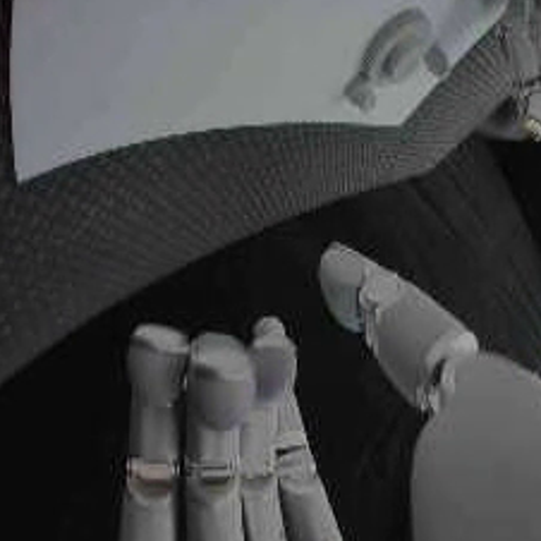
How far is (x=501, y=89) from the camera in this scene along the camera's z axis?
513 mm

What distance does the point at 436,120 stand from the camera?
1.544 ft

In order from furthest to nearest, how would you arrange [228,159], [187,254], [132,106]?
[187,254] → [228,159] → [132,106]

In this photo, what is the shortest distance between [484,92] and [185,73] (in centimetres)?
54.7

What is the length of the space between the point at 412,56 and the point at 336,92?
0.064 meters

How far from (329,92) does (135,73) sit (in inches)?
6.18

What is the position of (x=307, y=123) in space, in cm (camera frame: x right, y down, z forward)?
(2.8, -10.1, 27.2)

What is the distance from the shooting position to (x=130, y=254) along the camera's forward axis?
0.242 meters

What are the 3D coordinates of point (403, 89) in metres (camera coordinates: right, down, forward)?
(0.130, -0.162, 0.318)

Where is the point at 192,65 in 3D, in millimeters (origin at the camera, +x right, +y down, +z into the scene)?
(-41, -82, 156)

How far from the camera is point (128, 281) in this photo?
0.263m

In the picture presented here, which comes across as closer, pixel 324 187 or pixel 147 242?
pixel 147 242

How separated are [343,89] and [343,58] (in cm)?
3.7

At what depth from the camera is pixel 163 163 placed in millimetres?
200

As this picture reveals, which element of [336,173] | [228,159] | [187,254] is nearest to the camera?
[228,159]

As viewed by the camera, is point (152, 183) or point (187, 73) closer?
point (187, 73)

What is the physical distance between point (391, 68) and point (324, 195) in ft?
0.694

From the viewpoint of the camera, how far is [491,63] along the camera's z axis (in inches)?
14.98

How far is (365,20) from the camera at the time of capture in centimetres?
19.7

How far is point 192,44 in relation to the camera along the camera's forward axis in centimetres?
14.6

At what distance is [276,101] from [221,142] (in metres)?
0.043

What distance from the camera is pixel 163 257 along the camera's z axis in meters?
0.279
